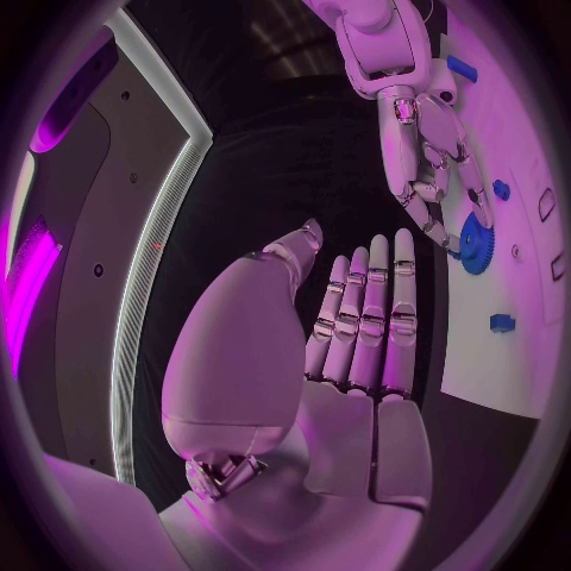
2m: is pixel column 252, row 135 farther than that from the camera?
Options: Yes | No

No

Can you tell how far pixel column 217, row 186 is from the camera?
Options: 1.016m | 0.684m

1.016m

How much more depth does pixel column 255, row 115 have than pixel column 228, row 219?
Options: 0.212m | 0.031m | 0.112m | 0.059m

0.212m

